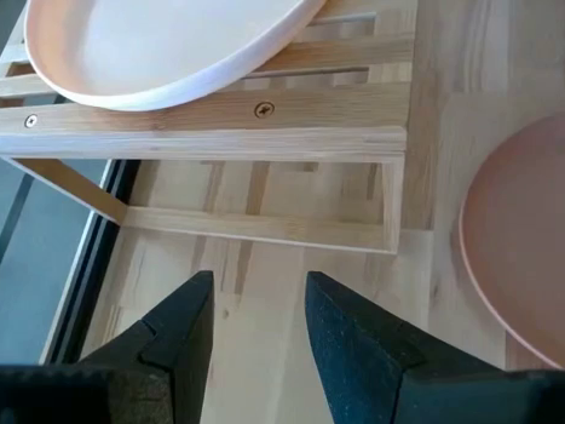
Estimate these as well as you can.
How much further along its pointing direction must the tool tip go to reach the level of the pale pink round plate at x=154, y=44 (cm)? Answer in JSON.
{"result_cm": 12.8}
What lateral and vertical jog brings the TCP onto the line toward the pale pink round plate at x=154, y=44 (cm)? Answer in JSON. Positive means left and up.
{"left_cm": 5.0, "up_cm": 7.3}
